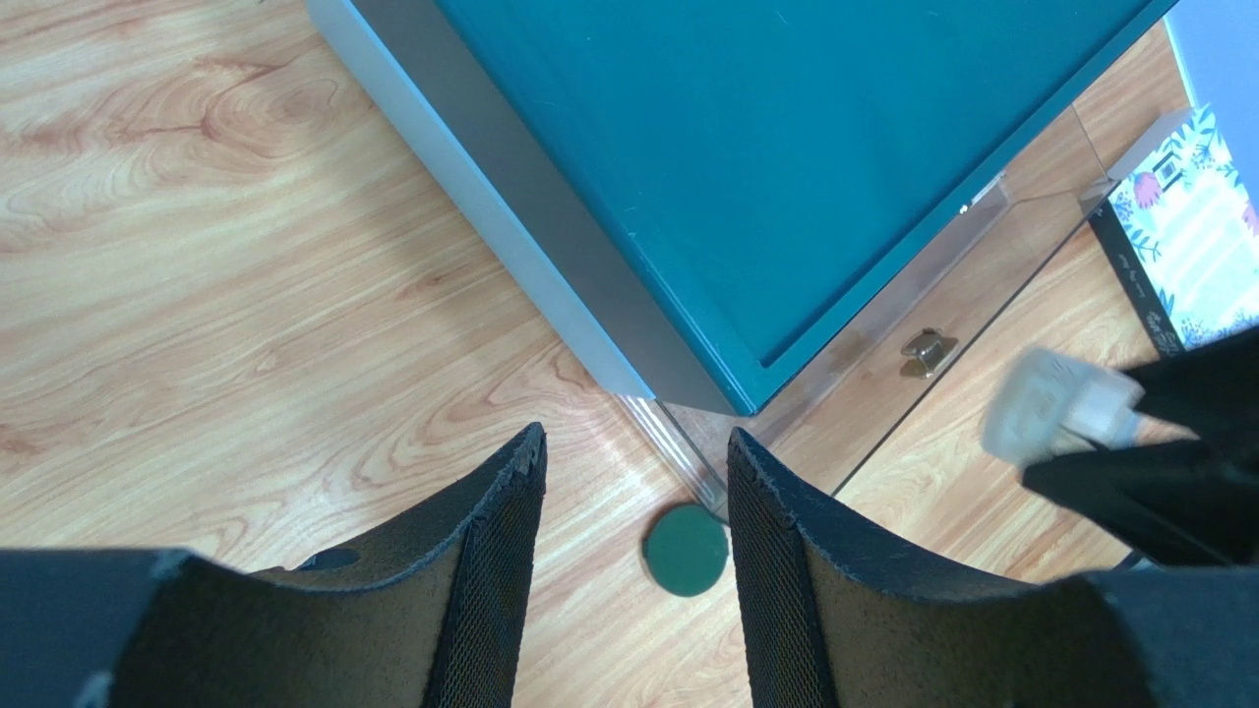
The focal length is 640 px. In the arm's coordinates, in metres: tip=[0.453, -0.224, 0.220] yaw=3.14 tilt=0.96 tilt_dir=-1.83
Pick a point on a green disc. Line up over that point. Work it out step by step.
Green disc: pixel (684, 547)
Where the gripper would land: (509, 411)
Offset right in the picture ~ 0.102 m
Offset up in the picture ~ -0.080 m
Picture right, in the arm's axes = (cos(yaw), sin(yaw)) = (cos(3.14), sin(3.14)) = (-1.000, 0.002)
Picture up, in the arm's axes = (-sin(yaw), cos(yaw)) = (-0.002, -1.000)
Move = offset right * picture right + offset up * picture up = 0.102 * (-1.000, 0.002) + (-0.080) * (-0.002, -1.000) = (-0.102, 0.080) m
New position = tip + move = (0.453, -0.224) + (-0.102, 0.080) = (0.351, -0.144) m
Distance to move = sqrt((-0.102)**2 + 0.080**2) = 0.130 m
Lined up already (within 0.02 m)? 0.130 >= 0.02, so no
